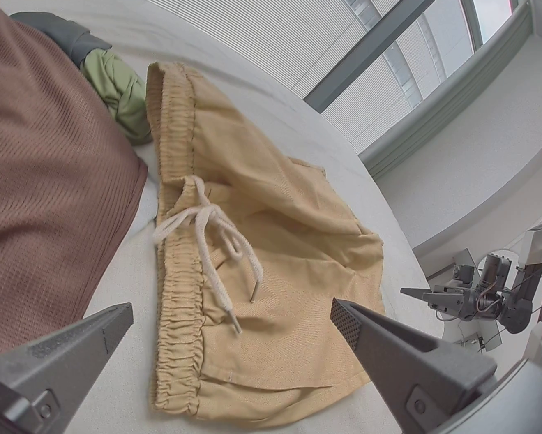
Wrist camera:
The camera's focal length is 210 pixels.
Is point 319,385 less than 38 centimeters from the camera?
yes

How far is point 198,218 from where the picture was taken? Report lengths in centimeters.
15

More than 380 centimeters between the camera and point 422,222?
no

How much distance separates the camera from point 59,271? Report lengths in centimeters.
8

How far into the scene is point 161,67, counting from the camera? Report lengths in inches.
6

